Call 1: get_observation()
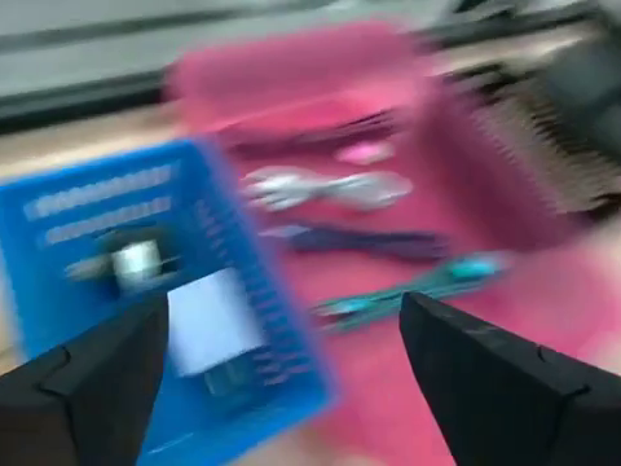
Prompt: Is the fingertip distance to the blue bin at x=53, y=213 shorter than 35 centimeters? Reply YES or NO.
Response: YES.

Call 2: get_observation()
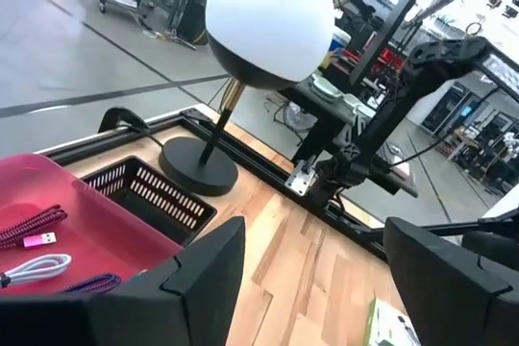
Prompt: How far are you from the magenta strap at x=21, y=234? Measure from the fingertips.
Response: 44.1 centimeters.

